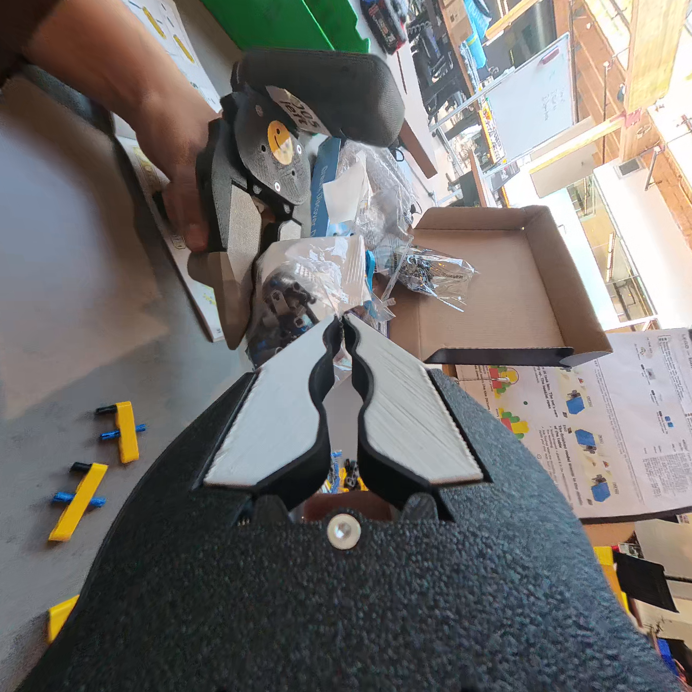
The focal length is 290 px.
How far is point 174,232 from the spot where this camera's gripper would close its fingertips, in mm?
203

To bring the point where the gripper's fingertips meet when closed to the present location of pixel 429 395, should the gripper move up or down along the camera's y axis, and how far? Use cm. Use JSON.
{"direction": "down", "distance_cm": 2.9}

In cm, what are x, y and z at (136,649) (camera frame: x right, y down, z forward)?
(-2.8, 4.1, 3.9)

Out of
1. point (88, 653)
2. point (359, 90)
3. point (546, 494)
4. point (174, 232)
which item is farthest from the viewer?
point (174, 232)

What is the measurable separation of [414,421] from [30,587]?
0.727 feet

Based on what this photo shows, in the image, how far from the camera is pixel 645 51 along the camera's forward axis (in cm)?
456.0

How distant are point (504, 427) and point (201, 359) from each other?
240 mm

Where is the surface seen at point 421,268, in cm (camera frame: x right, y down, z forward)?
(12.9, -13.1, 49.3)

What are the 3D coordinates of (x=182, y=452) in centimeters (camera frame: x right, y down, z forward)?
(-3.9, 2.6, 7.0)

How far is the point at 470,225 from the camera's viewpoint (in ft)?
1.921

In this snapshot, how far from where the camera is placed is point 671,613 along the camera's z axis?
11.868 feet

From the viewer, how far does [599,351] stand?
1.273 feet

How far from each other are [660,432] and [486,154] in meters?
5.398

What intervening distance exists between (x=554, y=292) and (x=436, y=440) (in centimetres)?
54.2

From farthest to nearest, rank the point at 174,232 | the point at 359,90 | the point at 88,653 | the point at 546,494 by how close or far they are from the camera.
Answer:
1. the point at 174,232
2. the point at 359,90
3. the point at 546,494
4. the point at 88,653

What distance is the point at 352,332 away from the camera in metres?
0.122

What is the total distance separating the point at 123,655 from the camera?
3.9cm

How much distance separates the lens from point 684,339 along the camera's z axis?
525 mm

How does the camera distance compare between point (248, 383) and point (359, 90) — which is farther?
point (359, 90)

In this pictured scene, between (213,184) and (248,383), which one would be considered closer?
(248,383)

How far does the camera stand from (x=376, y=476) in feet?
0.237

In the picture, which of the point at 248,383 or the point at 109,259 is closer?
the point at 248,383

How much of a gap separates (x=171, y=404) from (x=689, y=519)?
19.578 feet

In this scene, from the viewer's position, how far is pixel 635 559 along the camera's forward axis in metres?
2.458

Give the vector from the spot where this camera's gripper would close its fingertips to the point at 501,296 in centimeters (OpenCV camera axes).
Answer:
(27.4, -7.3, 35.8)

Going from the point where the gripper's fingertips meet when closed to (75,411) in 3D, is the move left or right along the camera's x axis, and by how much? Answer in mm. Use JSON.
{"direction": "left", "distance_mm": 168}

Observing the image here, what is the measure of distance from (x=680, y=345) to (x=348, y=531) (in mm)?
762
